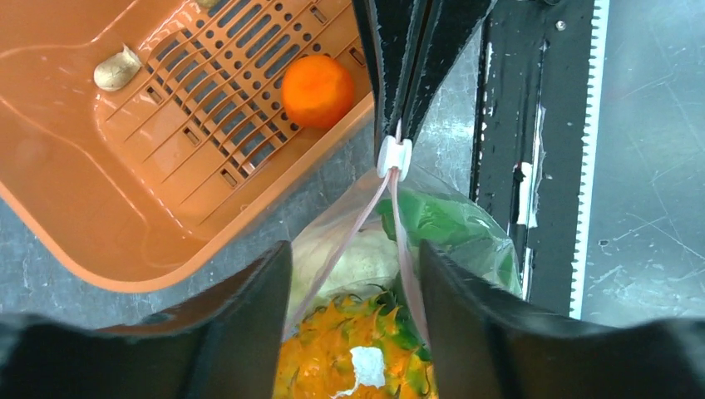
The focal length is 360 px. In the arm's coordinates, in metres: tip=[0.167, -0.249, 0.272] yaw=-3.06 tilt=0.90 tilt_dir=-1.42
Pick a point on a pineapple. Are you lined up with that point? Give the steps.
Pineapple: pixel (353, 327)
Spot straight below the gripper: (374, 220)
Gap right in the picture ≈ -0.004 m
Gap up in the picture ≈ -0.046 m
Picture right, in the arm's axes = (cos(yaw), sin(yaw)) = (cos(-3.06), sin(-3.06)) = (-0.997, -0.082)
Picture up, in the arm's axes = (-sin(yaw), cos(yaw)) = (0.082, -0.997)
Move = gap right × picture right + gap up × picture up = -0.004 × (-0.997, -0.082) + (-0.046) × (0.082, -0.997) = (0.000, 0.046) m
Goal = tip + move = (0.167, -0.249) + (0.000, 0.046) = (0.167, -0.203) m
Length of the move = √(0.000² + 0.046²) = 0.046 m
Lined up (within 0.02 m)? 0.046 ≥ 0.02, so no
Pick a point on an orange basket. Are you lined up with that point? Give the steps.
Orange basket: pixel (148, 166)
Spot straight below the gripper: (374, 220)
Gap right in the picture ≈ -0.253 m
Gap up in the picture ≈ 0.062 m
Picture right, in the arm's axes = (cos(yaw), sin(yaw)) = (cos(-3.06), sin(-3.06)) = (-0.997, -0.082)
Picture up, in the arm's axes = (-sin(yaw), cos(yaw)) = (0.082, -0.997)
Move = gap right × picture right + gap up × picture up = -0.253 × (-0.997, -0.082) + 0.062 × (0.082, -0.997) = (0.257, -0.041) m
Goal = tip + move = (0.167, -0.249) + (0.257, -0.041) = (0.424, -0.290) m
Length of the move = √(0.257² + (-0.041)²) = 0.260 m
Lined up (within 0.02 m)? 0.260 ≥ 0.02, so no
